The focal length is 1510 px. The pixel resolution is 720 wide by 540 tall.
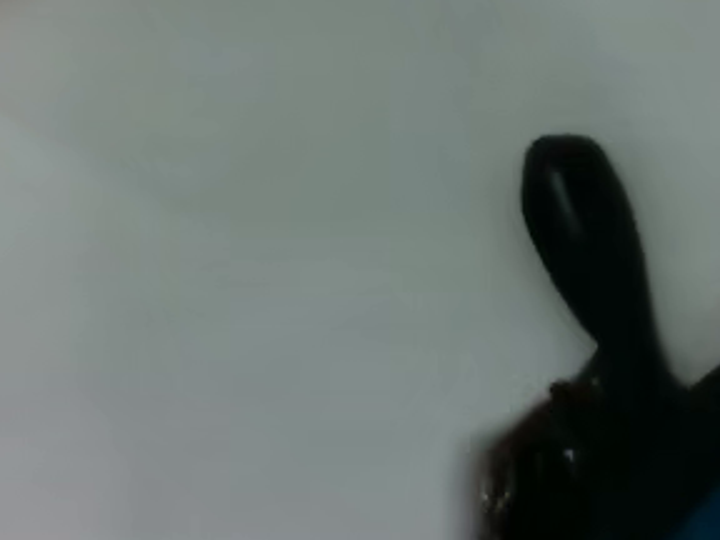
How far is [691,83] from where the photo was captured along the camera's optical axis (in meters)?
0.233

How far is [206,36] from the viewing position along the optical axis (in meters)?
0.237

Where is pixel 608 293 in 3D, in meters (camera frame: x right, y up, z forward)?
(0.037, -0.004, 0.226)

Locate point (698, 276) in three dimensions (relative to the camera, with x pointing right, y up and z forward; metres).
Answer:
(0.051, -0.001, 0.227)

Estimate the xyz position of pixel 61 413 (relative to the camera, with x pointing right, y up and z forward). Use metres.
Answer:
(-0.044, -0.021, 0.228)

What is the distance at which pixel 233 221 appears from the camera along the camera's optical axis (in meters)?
0.232

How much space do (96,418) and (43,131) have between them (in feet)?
0.149

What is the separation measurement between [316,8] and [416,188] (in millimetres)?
33

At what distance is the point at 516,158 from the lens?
9.14 inches

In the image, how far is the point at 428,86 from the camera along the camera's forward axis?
235 mm

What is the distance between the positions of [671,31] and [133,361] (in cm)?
9.7

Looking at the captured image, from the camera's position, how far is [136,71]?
23.7 cm

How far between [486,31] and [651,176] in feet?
0.113

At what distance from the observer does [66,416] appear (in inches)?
8.98

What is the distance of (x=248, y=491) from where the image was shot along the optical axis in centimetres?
22.5

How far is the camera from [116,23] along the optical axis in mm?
238

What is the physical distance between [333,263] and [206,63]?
3.8cm

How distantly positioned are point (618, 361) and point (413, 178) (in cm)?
4.2
